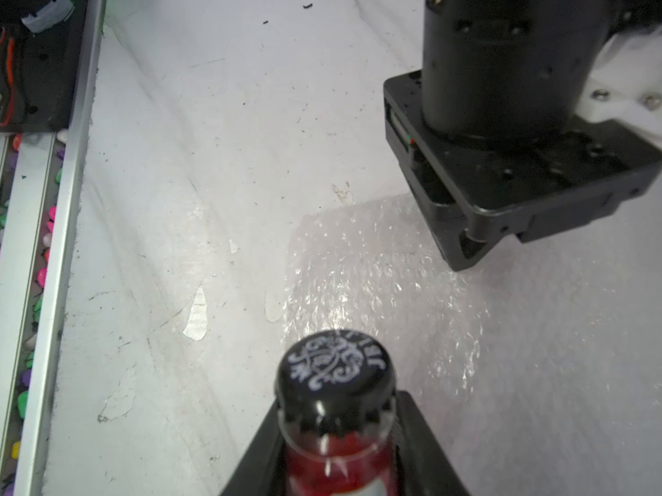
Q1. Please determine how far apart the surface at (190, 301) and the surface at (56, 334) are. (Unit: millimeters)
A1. 80 millimeters.

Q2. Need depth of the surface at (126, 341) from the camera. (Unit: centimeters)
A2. 18.7 centimeters.

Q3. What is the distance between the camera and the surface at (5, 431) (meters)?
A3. 0.176 meters.

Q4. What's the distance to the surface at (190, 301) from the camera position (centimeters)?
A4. 19.2 centimeters.

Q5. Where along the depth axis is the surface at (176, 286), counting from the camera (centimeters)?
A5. 19.4 centimeters.

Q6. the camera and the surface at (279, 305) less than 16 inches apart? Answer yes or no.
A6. Yes.

